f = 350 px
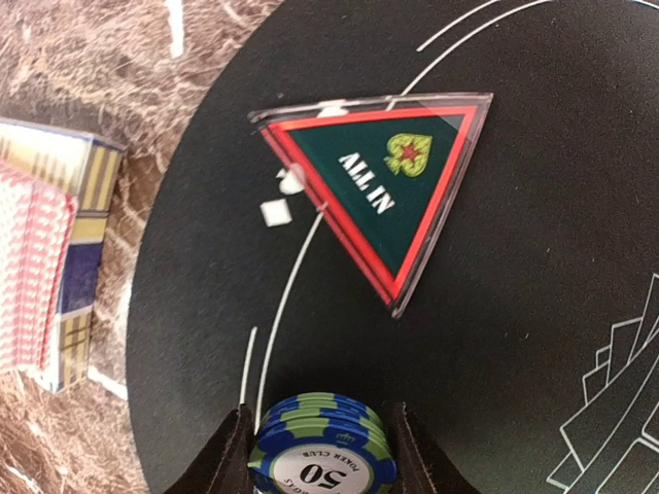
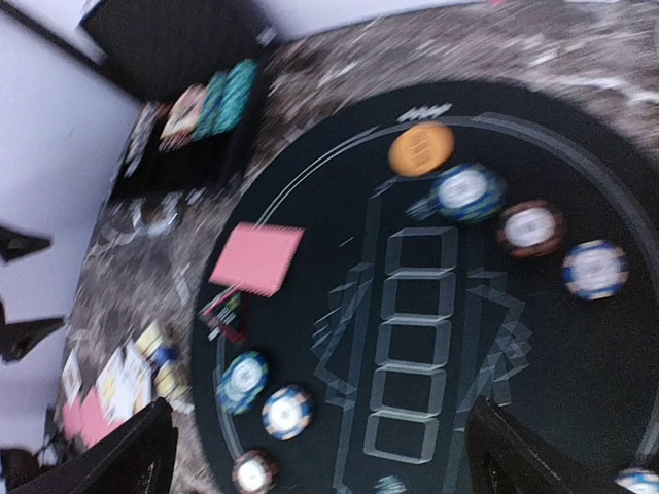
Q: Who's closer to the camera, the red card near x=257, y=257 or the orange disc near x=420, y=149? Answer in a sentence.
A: Out of the red card near x=257, y=257 and the orange disc near x=420, y=149, closest to the camera is the orange disc.
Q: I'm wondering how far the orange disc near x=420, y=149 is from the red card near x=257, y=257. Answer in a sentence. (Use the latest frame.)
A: In the real scene, the red card near x=257, y=257 and the orange disc near x=420, y=149 are separated by 0.184 m, point to point.
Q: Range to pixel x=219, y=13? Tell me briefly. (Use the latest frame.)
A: Measured from the camera, pixel x=219, y=13 is 0.377 m away.
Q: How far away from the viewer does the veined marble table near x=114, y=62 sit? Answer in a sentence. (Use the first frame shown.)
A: The photo places the veined marble table near x=114, y=62 at a depth of 0.104 m.
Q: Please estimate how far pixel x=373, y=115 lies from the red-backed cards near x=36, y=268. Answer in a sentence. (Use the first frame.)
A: Pixel x=373, y=115 and the red-backed cards near x=36, y=268 sit about 0.108 m from each other.
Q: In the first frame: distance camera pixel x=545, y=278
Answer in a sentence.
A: The estimated depth of pixel x=545, y=278 from the camera is 0.097 m.
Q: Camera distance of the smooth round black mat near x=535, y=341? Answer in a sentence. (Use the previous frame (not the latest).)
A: By my estimate, the smooth round black mat near x=535, y=341 is 0.098 m from the camera.
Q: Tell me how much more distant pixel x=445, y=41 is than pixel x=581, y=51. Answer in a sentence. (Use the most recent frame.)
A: Relative to the camera, pixel x=445, y=41 is deeper than pixel x=581, y=51 by 0.083 m.
